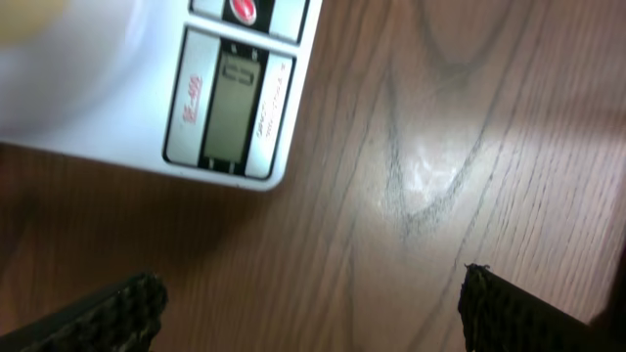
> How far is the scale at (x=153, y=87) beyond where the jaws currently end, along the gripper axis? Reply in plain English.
Around 8.4 cm forward.
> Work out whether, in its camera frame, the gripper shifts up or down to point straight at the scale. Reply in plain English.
The answer is up.
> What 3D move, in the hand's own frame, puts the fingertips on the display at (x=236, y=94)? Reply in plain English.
Approximately 3.9 cm to the left, 3.9 cm up and 9.3 cm forward.
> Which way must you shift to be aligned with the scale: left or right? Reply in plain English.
That's left.
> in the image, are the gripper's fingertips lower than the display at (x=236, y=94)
Yes.
